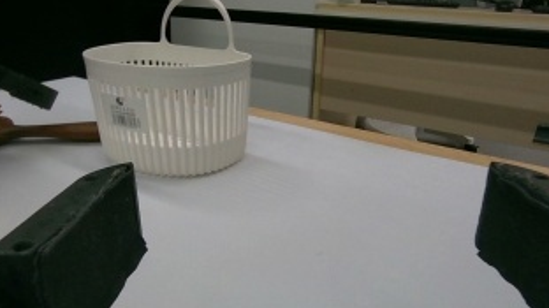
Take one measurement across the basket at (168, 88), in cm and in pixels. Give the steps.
Real span: about 14.2 cm
Edges: (93, 104), (248, 71)
Span in the image = sqrt((248 - 93)^2 + (104 - 71)^2) = 158 px
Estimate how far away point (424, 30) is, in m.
1.041
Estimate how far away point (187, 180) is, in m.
0.339
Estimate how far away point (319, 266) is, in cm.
23.8
